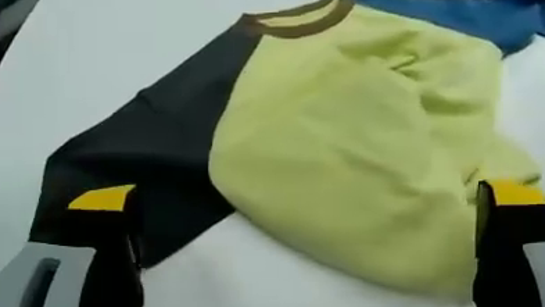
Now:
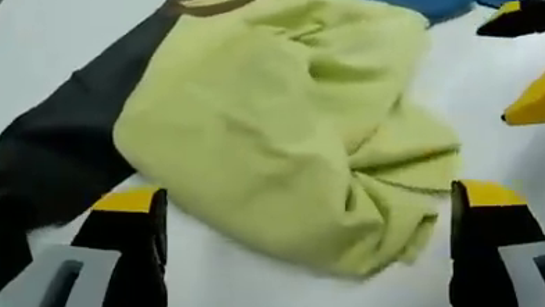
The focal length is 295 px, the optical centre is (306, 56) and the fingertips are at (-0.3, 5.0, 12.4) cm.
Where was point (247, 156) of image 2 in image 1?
[368, 193]
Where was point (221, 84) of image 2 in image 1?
[332, 115]
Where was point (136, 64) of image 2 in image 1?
[218, 87]
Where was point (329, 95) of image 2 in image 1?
[439, 128]
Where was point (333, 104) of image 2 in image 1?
[443, 138]
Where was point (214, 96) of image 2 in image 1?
[328, 131]
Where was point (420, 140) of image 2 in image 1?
[512, 171]
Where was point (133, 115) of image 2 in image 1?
[231, 146]
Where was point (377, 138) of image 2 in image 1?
[481, 170]
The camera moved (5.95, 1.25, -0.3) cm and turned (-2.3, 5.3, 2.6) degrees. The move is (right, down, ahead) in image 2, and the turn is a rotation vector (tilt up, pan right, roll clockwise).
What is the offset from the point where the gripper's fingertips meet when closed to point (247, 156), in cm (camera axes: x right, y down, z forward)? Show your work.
Same point in image 1: (368, 193)
Lens distortion: too large to triangulate
Estimated depth ≈ 15.2 cm
Right of the camera ≈ -3.2 cm
Down from the camera ≈ 5.4 cm
Offset = (right, down, depth) − fingertips = (-3.2, 5.4, 15.2) − (-0.3, 5.0, 12.4) = (-2.9, 0.4, 2.8) cm
Between the fingers? no
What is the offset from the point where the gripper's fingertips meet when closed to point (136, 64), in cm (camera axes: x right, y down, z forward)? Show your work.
Same point in image 1: (218, 87)
Lens distortion: too large to triangulate
Estimated depth ≈ 23.9 cm
Right of the camera ≈ -15.7 cm
Down from the camera ≈ 0.7 cm
Offset = (right, down, depth) − fingertips = (-15.7, 0.7, 23.9) − (-0.3, 5.0, 12.4) = (-15.4, -4.3, 11.5) cm
Between the fingers? no
